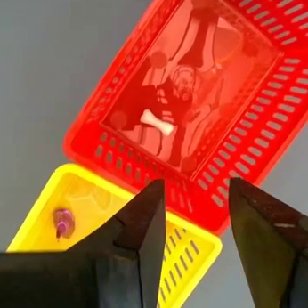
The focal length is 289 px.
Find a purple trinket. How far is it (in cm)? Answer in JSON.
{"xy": [63, 223], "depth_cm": 21.5}
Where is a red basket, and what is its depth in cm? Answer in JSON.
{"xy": [213, 103], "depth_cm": 21.9}
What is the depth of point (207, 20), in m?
0.203
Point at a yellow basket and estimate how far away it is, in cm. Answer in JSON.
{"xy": [86, 215], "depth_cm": 22.1}
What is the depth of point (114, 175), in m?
0.162
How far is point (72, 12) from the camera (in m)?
0.188
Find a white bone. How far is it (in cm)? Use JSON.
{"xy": [155, 122], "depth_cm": 21.0}
